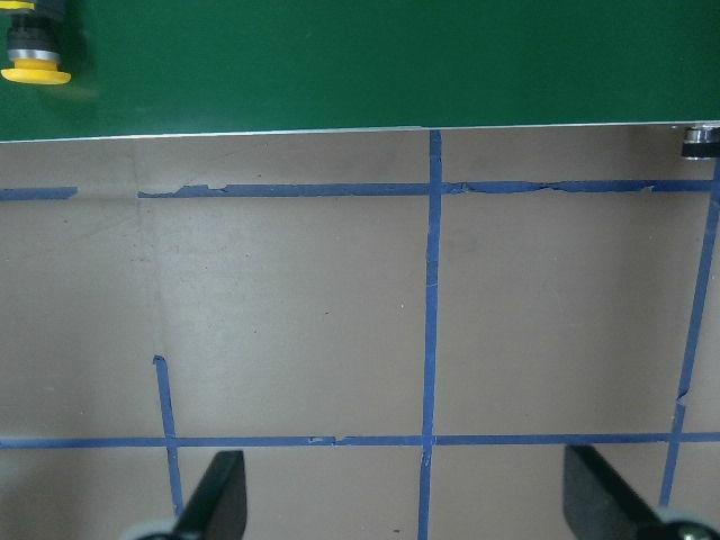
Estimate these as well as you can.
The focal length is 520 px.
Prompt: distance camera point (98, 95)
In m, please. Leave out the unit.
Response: 0.351

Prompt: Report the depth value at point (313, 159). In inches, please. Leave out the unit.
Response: 17.0

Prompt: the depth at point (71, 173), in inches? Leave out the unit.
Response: 17.1

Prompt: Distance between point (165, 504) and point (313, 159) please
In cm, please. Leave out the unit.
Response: 37.2

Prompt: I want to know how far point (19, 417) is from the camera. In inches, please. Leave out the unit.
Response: 19.5

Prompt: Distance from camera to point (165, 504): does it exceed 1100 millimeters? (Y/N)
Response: N

